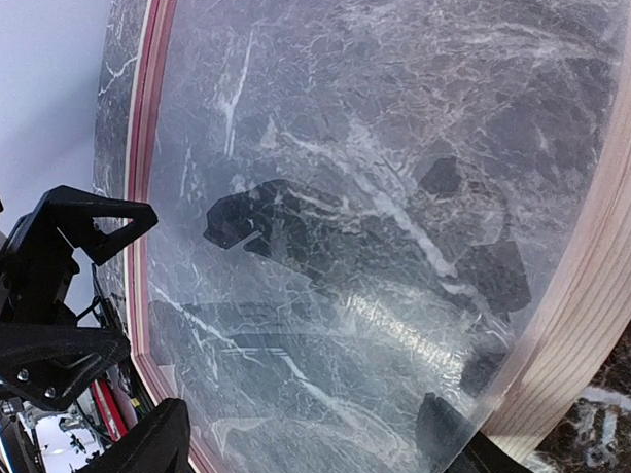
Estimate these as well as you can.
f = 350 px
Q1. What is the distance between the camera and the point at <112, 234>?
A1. Approx. 222 millimeters.

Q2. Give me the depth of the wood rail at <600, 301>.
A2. Approx. 56 millimeters.

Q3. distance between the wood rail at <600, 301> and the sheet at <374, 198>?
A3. Approx. 79 millimeters.

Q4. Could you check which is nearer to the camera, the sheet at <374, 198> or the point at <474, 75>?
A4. The point at <474, 75>.

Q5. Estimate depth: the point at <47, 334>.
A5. Approx. 125 millimeters.

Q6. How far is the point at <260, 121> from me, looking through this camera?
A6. Approx. 161 millimeters.

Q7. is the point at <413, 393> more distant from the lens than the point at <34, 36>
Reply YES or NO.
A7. NO.

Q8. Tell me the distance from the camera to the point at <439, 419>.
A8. Approx. 79 millimeters.

